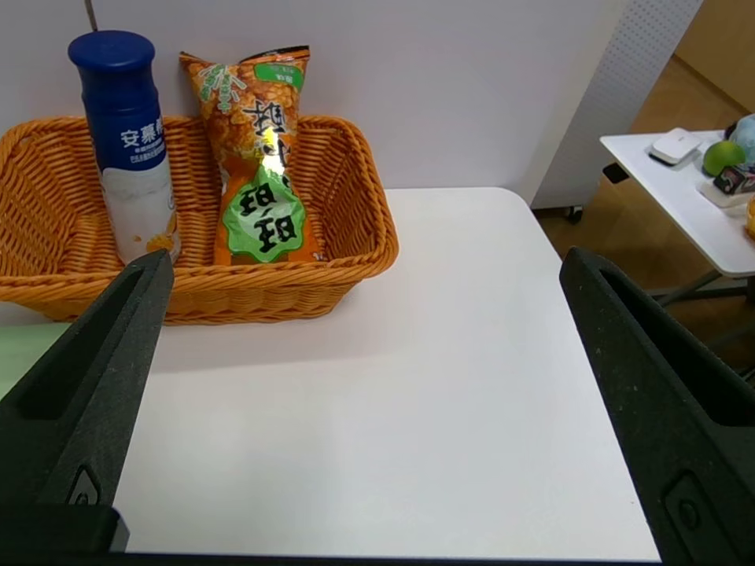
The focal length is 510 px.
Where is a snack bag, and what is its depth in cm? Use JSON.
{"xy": [248, 91], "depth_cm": 37.8}
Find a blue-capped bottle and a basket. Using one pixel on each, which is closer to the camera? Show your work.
Blue-capped bottle: at (112, 56), depth: about 29.4 cm
Basket: at (28, 252), depth: about 39.1 cm
Comparison: 29.4 < 39.1
Closer: blue-capped bottle
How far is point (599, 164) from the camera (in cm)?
155.1
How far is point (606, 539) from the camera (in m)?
0.31
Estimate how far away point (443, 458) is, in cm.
34.3
